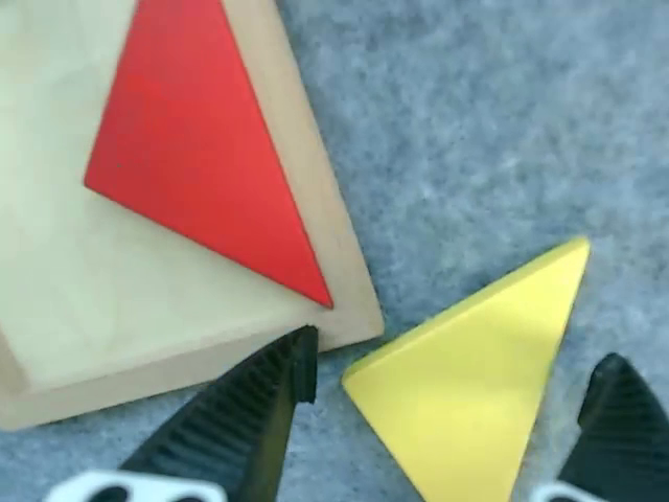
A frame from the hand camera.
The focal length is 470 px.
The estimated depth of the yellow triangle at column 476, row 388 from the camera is 11.6 centimeters.
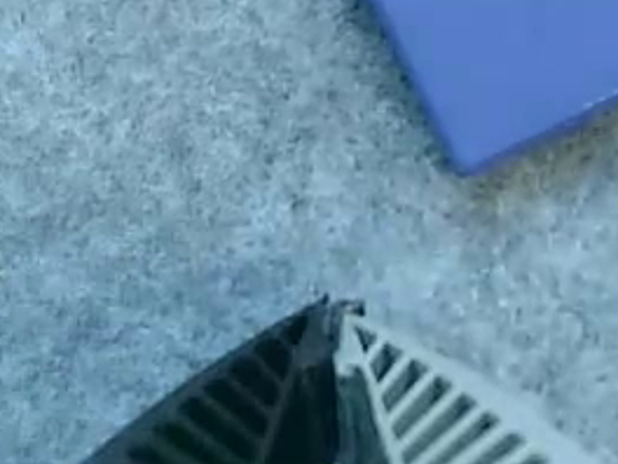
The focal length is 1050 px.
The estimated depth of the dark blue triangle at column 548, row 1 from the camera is 12.3 centimeters.
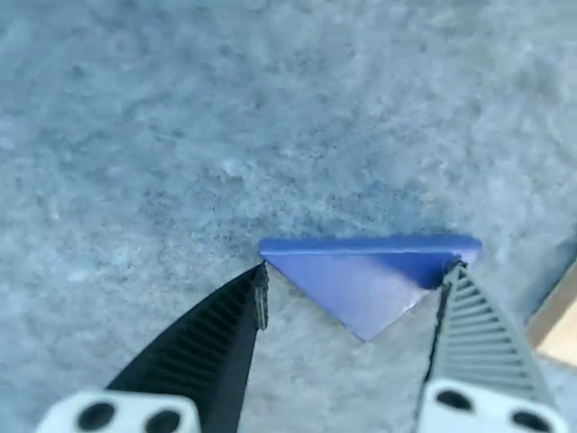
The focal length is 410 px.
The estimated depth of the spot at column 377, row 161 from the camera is 11.6 centimeters.
